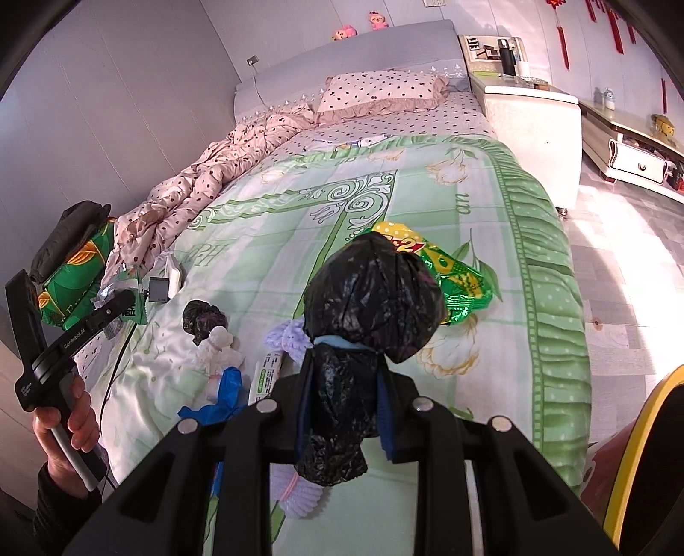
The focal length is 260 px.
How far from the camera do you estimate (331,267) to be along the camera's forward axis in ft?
0.375

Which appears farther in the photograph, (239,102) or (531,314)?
(239,102)

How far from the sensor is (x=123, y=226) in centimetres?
87.3

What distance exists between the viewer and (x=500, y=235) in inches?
12.43

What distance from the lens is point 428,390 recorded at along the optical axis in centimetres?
23.3

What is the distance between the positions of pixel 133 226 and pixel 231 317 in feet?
2.793

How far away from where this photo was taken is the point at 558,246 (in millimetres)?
280

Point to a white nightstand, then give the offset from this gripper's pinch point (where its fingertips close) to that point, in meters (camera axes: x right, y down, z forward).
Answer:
(535, 128), offset (0.789, -0.702, 0.567)

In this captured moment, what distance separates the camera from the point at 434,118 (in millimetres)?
926

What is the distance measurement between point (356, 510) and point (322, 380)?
17.5cm

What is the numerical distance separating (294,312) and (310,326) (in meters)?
0.270

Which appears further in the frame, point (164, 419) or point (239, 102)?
point (239, 102)

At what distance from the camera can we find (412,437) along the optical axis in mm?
66

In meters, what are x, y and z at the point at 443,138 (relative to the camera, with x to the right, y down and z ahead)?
(0.316, -0.477, 0.677)

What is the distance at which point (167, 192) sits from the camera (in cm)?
108.0

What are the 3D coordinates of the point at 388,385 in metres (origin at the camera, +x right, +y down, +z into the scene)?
(0.017, 0.034, 0.091)

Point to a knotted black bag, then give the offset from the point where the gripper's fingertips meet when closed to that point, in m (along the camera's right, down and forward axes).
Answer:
(371, 299), offset (0.011, -0.033, -0.023)

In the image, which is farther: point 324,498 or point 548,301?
point 548,301

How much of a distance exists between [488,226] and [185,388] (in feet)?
1.723
